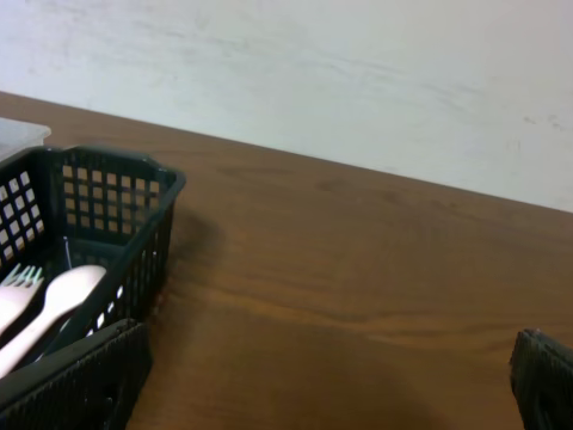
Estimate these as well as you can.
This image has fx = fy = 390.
Operator: camera to the black basket at (63, 209) distance pls
Reply in plain English.
Robot: In camera coordinates, the black basket at (63, 209) has a depth of 332 mm.
Operator: If the end effector travels 90 mm straight along where it's pointed, does it stop short of the fork at (5, 302)? Answer yes or no.
Robot: yes
Operator: Check: the white plastic spoon at (69, 288) lies to the left of the end effector? Answer yes or no.
Robot: yes
Operator: Is the fork at (5, 302) leftwards compared to the claw? Answer yes or no.
Robot: yes
Operator: tcp to the white plastic spoon at (69, 288) along the approach axis, how far
Reply in plain English.
Robot: The remaining forward travel before the fingers are even with the white plastic spoon at (69, 288) is 163 mm.
Operator: Where is the black basket at (63, 209) left-right relative to the gripper fingers, and how far? Reply in plain English.
Robot: For the fingers to line up with the black basket at (63, 209), the hand should shift 229 mm to the left.
